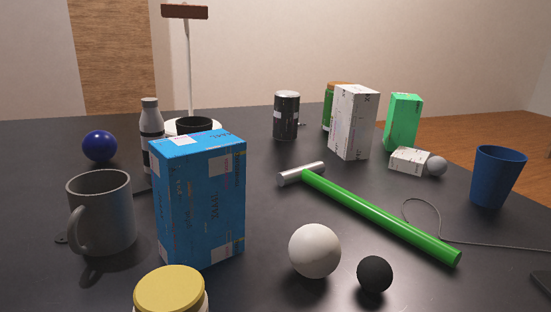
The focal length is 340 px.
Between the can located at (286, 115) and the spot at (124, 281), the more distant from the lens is the can located at (286, 115).
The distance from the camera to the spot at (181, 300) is 265 millimeters.
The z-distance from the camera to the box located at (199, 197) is 388 millimeters.
